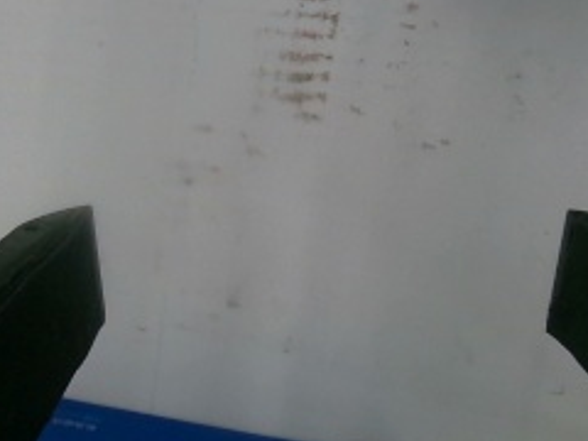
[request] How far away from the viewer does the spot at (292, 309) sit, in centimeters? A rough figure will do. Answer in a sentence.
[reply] From the viewpoint of this photo, the spot at (292, 309) is 31 centimeters away.
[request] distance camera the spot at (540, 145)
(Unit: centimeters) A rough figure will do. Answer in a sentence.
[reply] Measured from the camera, the spot at (540, 145) is 29 centimeters away.
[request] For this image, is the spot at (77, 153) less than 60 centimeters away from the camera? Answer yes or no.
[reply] yes
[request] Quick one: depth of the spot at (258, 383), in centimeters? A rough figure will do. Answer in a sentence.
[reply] The range from the camera to the spot at (258, 383) is 31 centimeters.
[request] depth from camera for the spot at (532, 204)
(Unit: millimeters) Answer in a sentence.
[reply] In camera coordinates, the spot at (532, 204) has a depth of 294 millimeters.
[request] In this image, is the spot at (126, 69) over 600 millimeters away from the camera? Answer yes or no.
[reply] no
